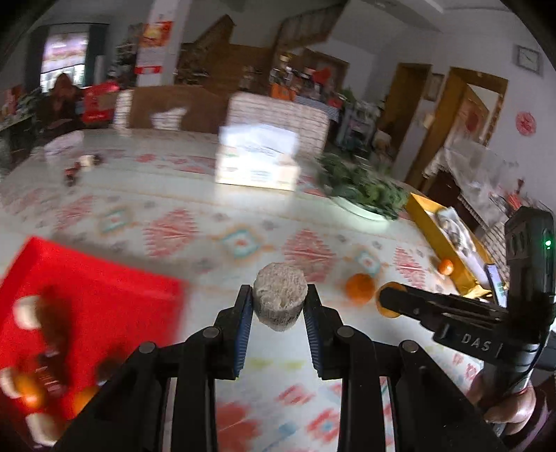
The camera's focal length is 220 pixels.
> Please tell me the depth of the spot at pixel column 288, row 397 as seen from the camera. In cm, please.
Roughly 13.6 cm from the viewpoint.
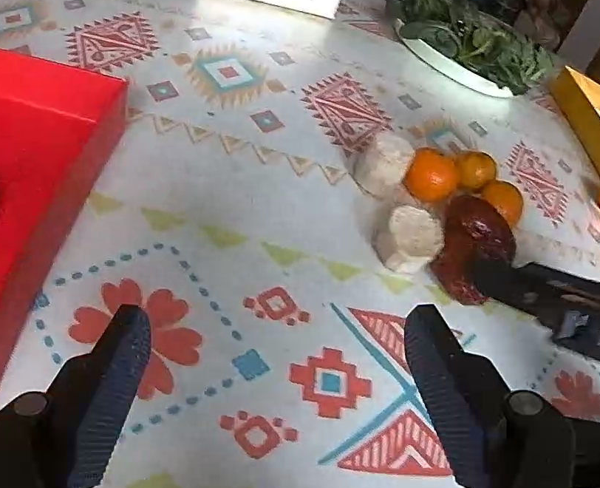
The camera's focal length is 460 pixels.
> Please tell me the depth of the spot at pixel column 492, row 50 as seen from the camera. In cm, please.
Roughly 39.9 cm from the viewpoint.
